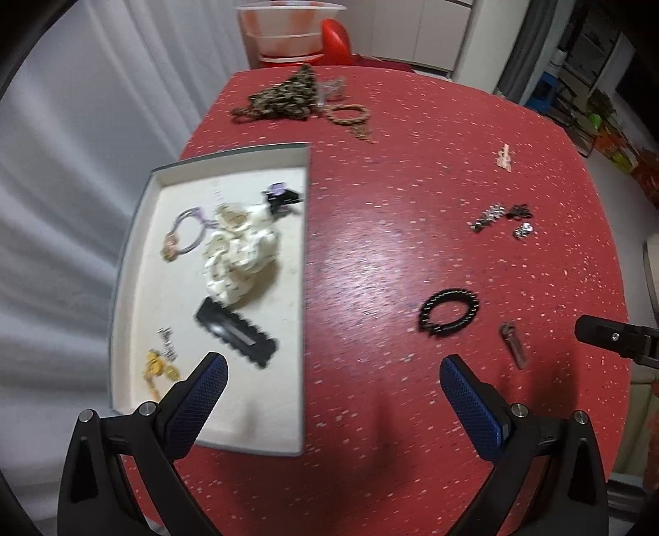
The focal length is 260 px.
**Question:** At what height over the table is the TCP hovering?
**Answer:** 3.3 in.

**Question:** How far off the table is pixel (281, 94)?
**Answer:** 1.2 in.

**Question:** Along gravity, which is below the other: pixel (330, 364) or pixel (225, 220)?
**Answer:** Pixel (330, 364).

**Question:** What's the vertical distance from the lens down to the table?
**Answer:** 8.6 in.

